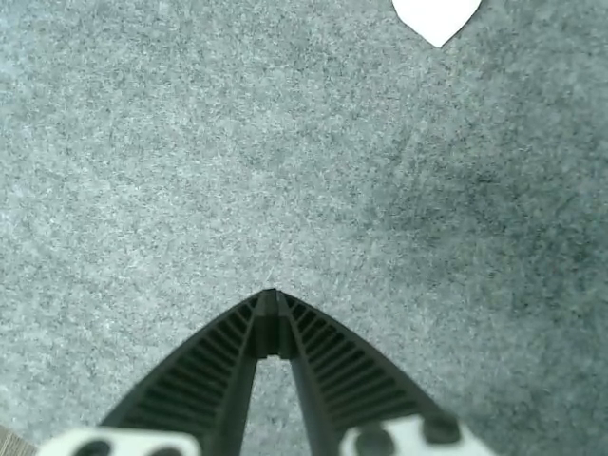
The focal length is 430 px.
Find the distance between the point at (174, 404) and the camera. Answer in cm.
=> Estimated at 8.0 cm.
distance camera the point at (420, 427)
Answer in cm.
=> Approximately 7.3 cm.
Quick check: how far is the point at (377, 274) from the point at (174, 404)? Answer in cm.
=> About 15.1 cm apart.
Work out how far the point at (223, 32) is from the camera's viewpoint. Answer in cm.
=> Approximately 21.5 cm.
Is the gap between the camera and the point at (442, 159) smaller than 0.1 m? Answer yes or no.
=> no
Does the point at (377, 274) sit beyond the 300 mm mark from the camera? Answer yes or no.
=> no
